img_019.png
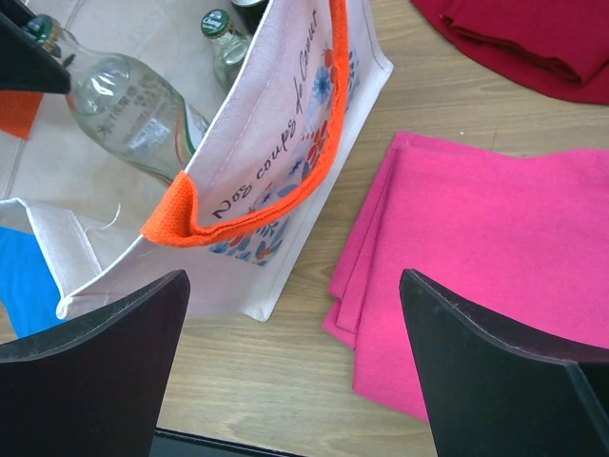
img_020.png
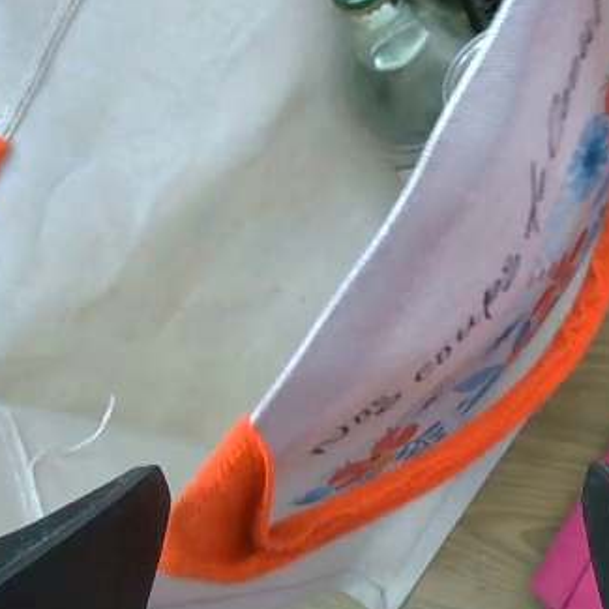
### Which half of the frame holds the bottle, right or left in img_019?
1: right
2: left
2

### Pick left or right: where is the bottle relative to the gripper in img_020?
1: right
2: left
1

